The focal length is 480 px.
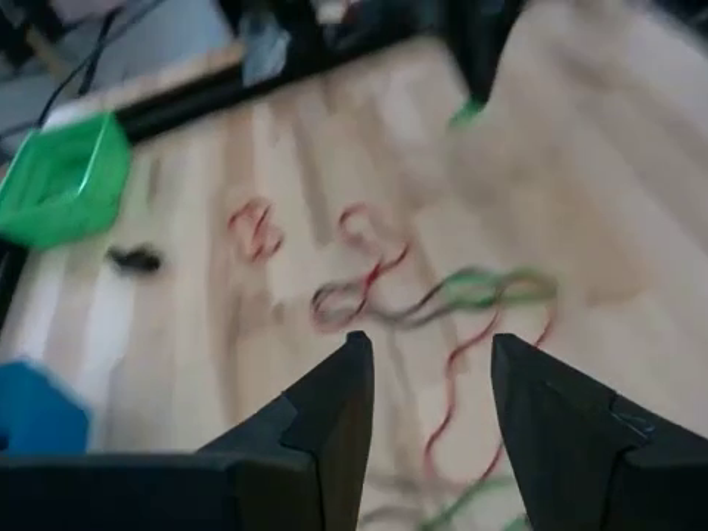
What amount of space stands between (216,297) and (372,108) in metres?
0.260

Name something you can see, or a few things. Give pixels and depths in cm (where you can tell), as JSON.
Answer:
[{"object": "wooden table", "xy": [682, 235], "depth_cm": 31.9}, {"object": "small black band", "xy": [136, 258]}, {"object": "green basket", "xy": [62, 180], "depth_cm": 60.3}]

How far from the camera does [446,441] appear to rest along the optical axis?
288 millimetres

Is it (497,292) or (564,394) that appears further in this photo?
(497,292)

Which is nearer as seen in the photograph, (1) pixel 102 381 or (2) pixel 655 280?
(2) pixel 655 280

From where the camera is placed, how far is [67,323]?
458 millimetres

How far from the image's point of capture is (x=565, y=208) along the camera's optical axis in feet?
1.191

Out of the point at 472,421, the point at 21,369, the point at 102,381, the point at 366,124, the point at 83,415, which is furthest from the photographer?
the point at 366,124

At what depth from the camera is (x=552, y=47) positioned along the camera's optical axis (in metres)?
0.491

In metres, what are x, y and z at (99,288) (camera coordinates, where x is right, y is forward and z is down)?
(-0.242, 0.475, 0.022)

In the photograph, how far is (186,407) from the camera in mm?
362

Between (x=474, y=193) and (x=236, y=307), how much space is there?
0.222 metres

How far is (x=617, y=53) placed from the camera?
0.455m

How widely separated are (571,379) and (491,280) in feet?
0.906

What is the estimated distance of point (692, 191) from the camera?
33.7 centimetres

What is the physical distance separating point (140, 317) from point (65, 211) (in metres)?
0.155

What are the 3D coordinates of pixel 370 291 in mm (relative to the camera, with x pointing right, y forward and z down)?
(14, 374, 20)

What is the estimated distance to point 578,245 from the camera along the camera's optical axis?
1.117 feet
